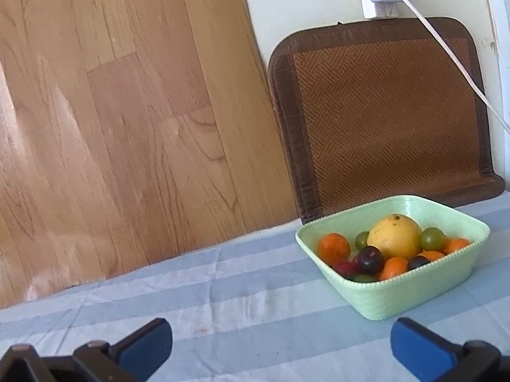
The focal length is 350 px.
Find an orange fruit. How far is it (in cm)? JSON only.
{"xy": [333, 249], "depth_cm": 39.1}
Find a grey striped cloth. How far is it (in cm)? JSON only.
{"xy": [268, 342], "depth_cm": 31.9}
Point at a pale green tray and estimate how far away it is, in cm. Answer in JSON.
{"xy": [390, 297], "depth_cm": 28.8}
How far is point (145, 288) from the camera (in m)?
0.48
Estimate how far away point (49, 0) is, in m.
0.36
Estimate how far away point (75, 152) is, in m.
0.48
